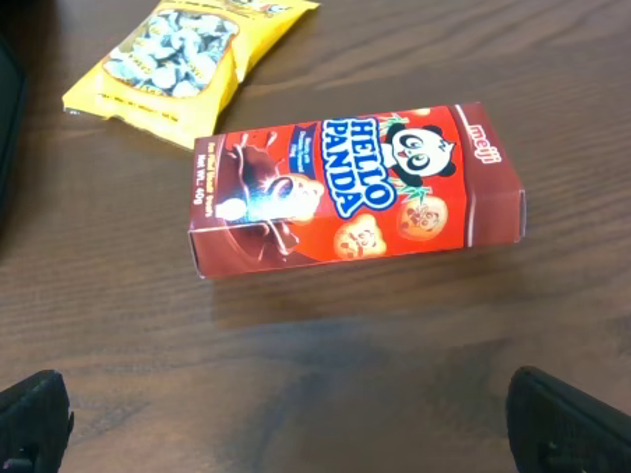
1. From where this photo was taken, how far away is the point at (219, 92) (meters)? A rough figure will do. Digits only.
0.27
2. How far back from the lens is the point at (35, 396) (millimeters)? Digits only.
79
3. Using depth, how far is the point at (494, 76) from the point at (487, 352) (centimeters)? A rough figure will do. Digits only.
18
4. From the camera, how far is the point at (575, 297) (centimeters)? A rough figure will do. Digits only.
21
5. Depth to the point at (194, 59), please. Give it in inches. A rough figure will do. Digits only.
11
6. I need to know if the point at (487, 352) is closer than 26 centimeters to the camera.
yes
